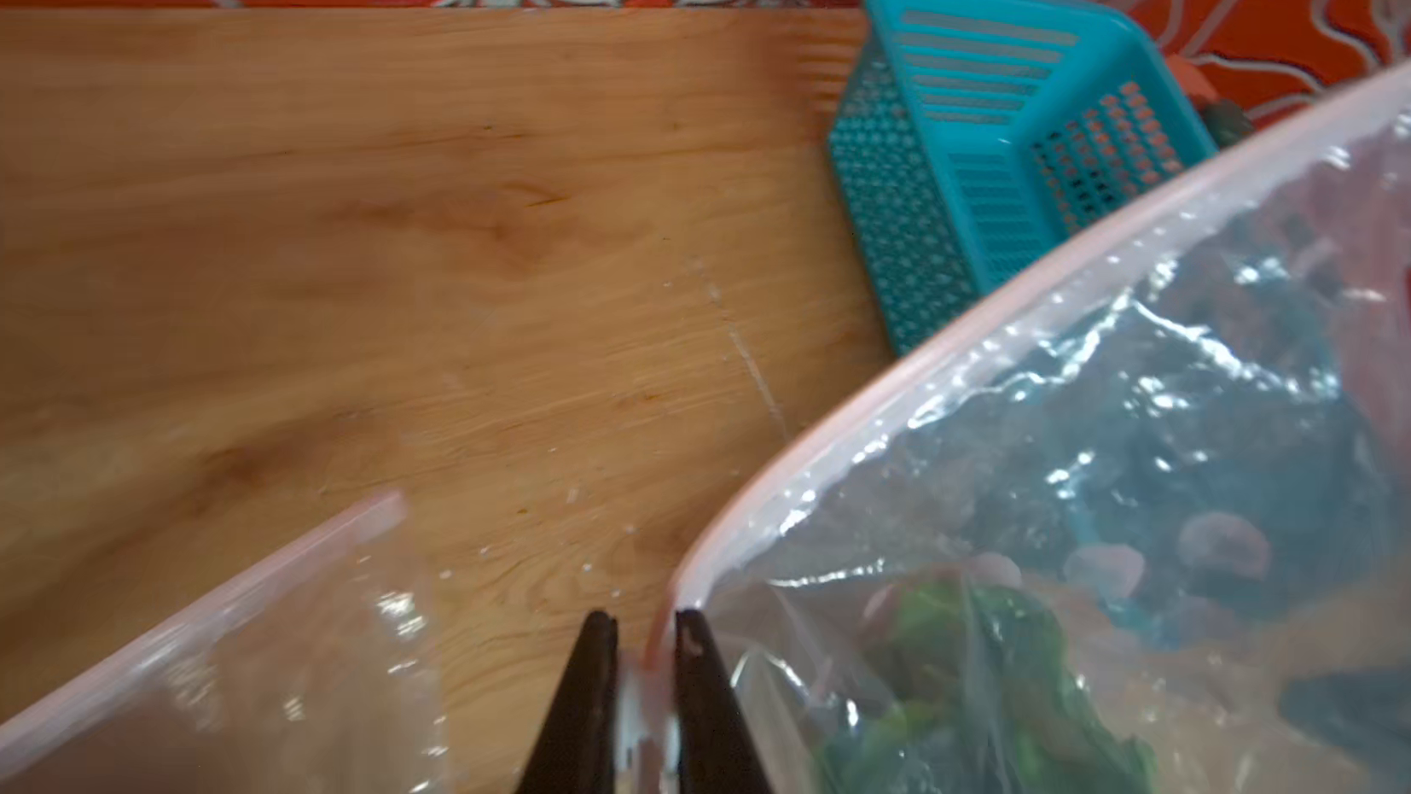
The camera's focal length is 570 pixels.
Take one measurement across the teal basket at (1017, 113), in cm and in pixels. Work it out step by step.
True size: about 23.9 cm
Edges: (843, 192), (1119, 13)
Size in the image = sqrt((1119 - 843)^2 + (192 - 13)^2) = 329 px
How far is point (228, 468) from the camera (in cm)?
24.3
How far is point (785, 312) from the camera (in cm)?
36.0
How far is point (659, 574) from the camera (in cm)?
28.1
